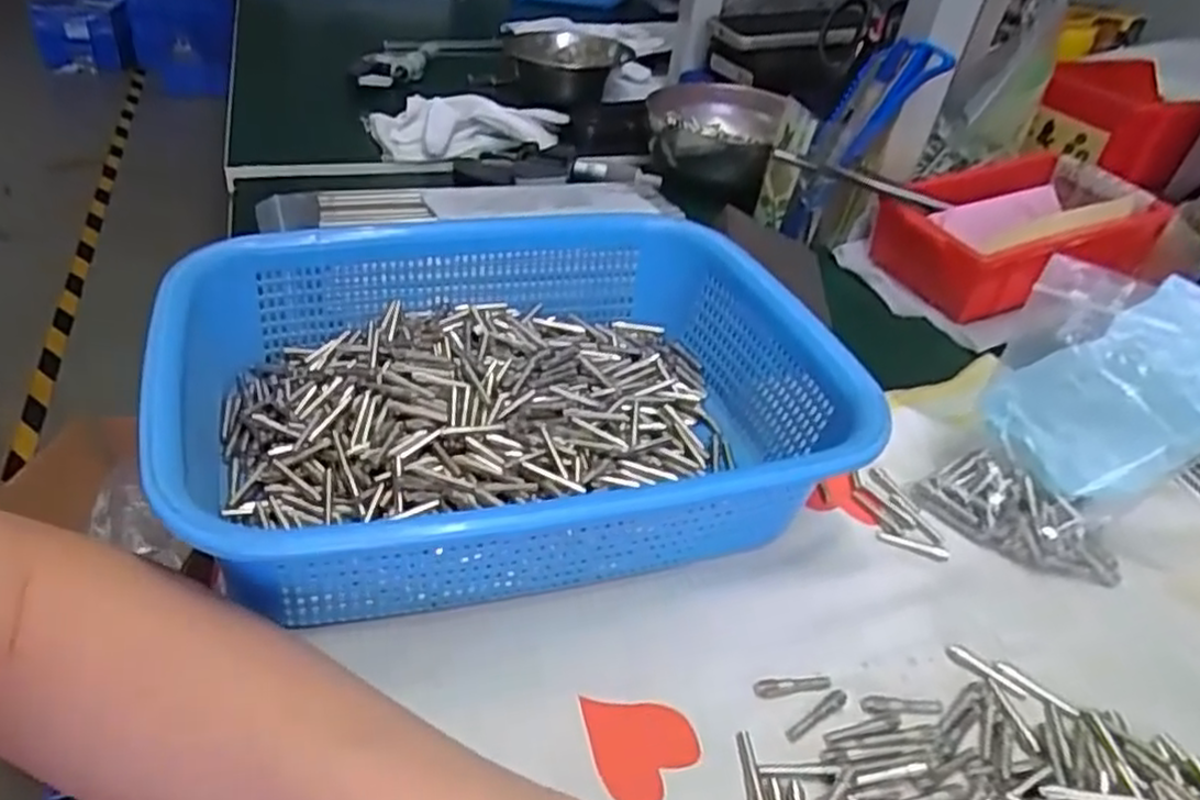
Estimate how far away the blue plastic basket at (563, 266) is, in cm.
36.2
